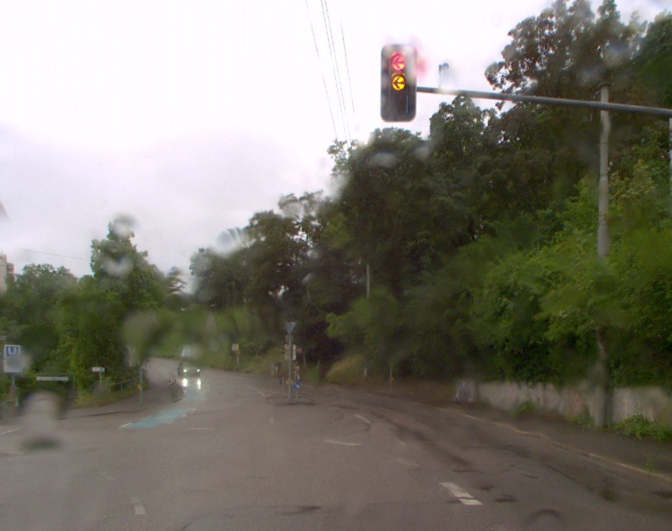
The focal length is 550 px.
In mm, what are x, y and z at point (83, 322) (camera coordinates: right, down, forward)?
(-15402, 3543, 34528)

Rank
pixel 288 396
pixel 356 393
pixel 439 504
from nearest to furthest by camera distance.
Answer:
pixel 439 504 < pixel 288 396 < pixel 356 393

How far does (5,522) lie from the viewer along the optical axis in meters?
6.13

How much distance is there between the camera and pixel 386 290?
119 ft

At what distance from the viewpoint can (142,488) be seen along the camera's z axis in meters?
7.94

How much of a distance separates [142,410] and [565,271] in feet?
68.6

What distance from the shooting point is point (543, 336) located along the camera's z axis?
1836 cm

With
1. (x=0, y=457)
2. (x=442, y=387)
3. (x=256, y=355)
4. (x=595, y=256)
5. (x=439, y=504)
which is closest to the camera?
(x=439, y=504)

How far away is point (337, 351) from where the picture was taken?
177 ft

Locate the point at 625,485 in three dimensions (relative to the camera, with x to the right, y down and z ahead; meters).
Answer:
(4.31, 3.17, 7.48)

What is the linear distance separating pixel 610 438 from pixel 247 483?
8.76 metres

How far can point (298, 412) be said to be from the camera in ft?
72.4

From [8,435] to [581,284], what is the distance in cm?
1900

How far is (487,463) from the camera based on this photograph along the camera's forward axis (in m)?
9.58

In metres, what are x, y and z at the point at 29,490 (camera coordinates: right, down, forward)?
(-4.77, 3.44, 8.30)

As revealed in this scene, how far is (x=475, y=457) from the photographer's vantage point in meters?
10.3

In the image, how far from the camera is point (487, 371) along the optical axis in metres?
24.4

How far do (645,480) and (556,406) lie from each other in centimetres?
1053

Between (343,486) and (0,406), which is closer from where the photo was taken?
(343,486)

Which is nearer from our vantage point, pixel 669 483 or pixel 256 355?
pixel 669 483

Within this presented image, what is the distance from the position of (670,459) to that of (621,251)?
227 inches

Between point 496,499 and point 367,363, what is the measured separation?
35.4 m

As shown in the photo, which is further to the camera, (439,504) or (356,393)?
(356,393)
